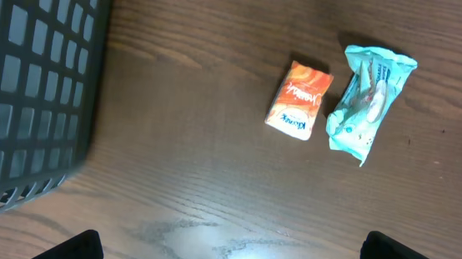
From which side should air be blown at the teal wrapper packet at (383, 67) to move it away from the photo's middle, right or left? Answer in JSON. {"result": "left"}
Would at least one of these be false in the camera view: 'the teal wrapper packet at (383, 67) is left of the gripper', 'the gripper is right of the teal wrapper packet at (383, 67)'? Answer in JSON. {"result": "yes"}
